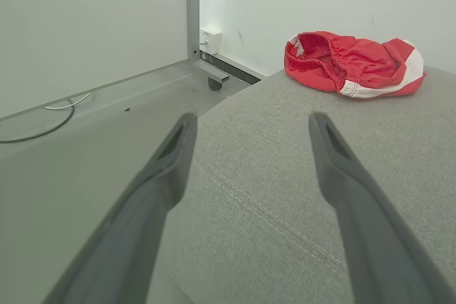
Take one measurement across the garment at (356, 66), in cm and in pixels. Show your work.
True size ≈ 21.4 cm
Endpoints: (283, 59), (424, 73)
Apparent size = √((424 − 283)² + (73 − 59)²) = 142 px
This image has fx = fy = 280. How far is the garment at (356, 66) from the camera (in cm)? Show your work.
Depth = focal length × true size ÷ apparent size = 280 × 21.4 ÷ 142 = 42.2 cm
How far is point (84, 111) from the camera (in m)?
0.876
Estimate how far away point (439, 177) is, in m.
0.272
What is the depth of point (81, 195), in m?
0.602
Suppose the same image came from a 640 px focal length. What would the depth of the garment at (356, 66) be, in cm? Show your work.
Depth = focal length × true size ÷ apparent size = 640 × 21.4 ÷ 142 = 96.5 cm
